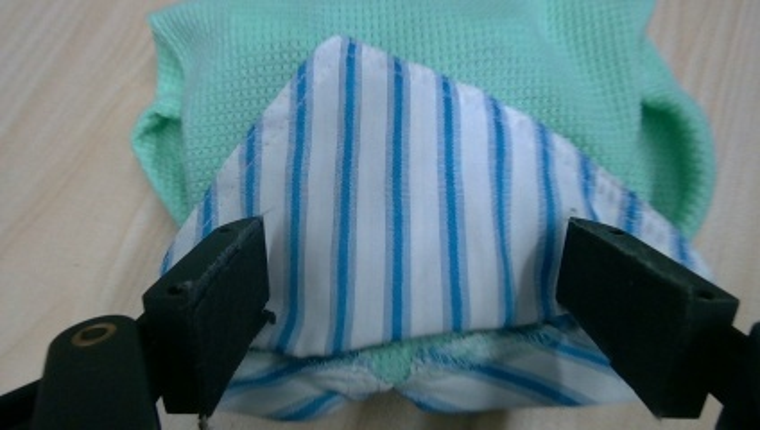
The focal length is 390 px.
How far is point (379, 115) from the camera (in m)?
0.09
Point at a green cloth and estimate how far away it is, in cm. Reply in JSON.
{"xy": [558, 56], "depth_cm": 12.2}
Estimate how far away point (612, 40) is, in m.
0.12
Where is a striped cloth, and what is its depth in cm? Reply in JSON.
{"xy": [414, 189], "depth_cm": 9.2}
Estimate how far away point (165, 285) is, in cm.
6.3
